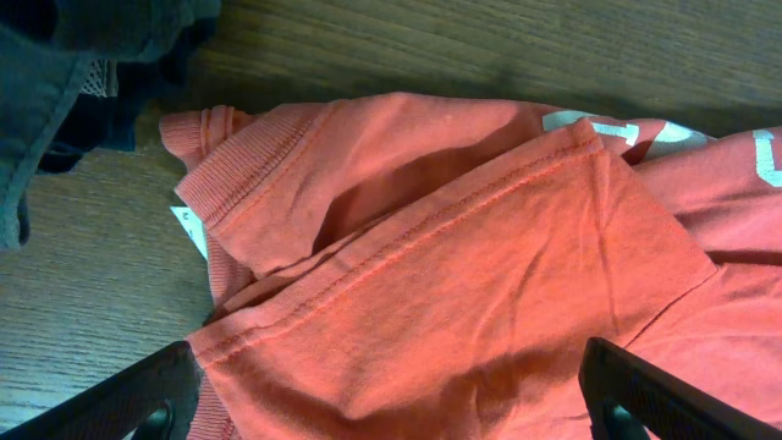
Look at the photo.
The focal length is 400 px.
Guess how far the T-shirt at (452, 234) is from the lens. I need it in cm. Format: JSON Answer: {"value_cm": 15.7}
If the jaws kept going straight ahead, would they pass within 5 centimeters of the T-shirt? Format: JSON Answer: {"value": true}
